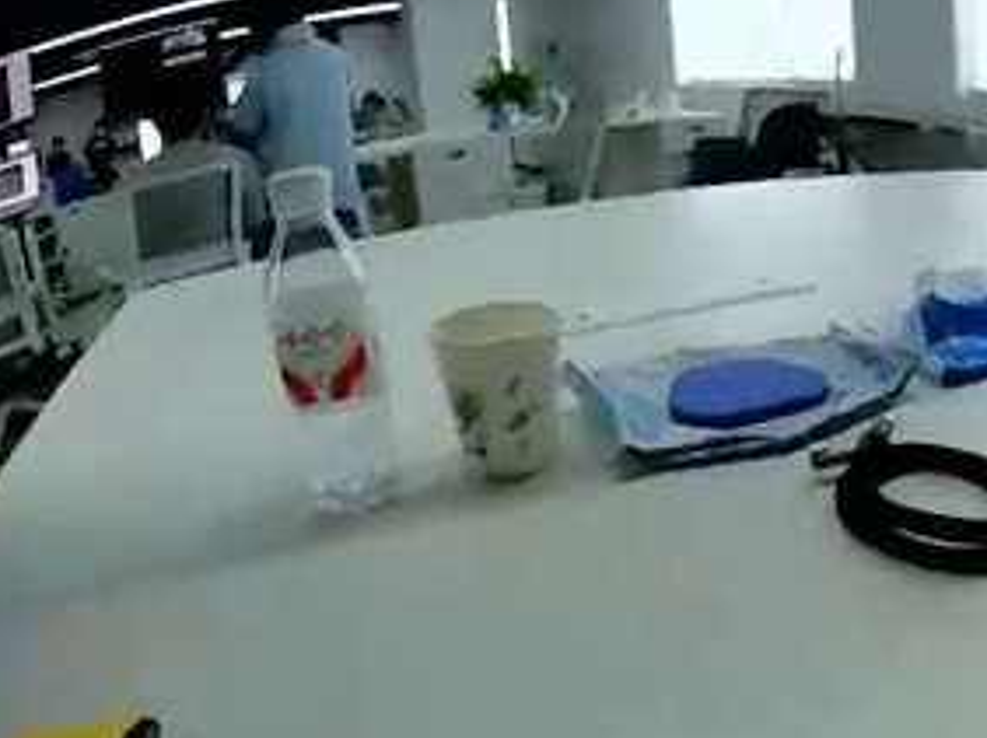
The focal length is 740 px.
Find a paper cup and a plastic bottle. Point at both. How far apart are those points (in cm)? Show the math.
Paper cup: at (498, 351), depth ≈ 36.5 cm
Plastic bottle: at (320, 292), depth ≈ 34.0 cm
Offset in the image plane ≈ 8.9 cm
Depth offset = 36.5 − 34.0 = 2.5 cm
Distance = √(offset in the image plane² + depth offset²) = √(8.9² + 2.5²) = 9.2 cm
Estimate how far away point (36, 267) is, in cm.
288.0
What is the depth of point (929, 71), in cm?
259.4
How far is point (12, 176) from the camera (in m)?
2.589
